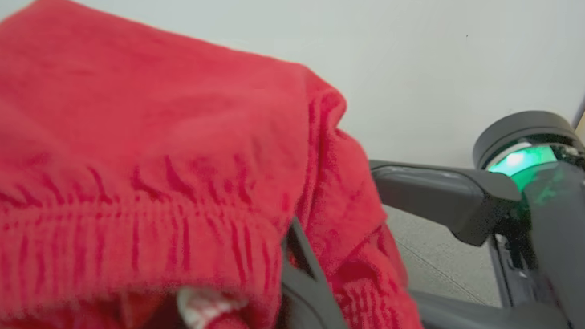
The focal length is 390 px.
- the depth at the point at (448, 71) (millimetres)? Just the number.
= 1012
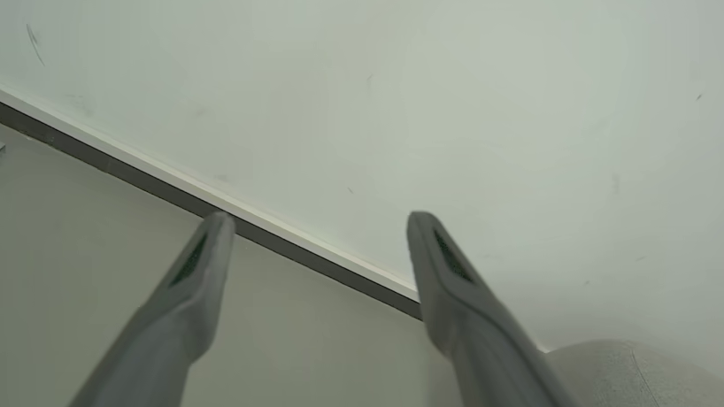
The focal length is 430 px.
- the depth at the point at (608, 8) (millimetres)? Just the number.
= 567
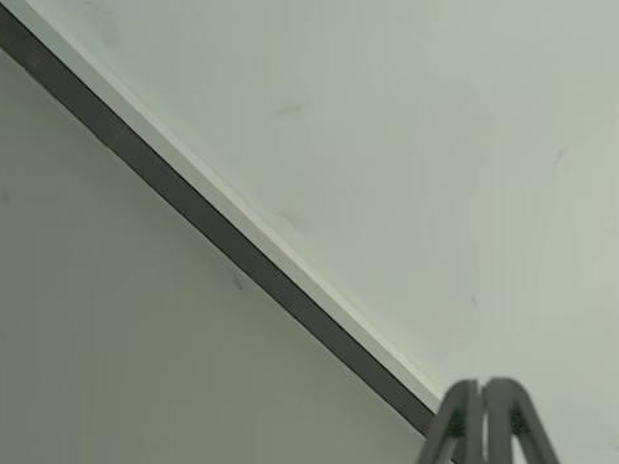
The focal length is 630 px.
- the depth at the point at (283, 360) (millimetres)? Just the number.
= 739
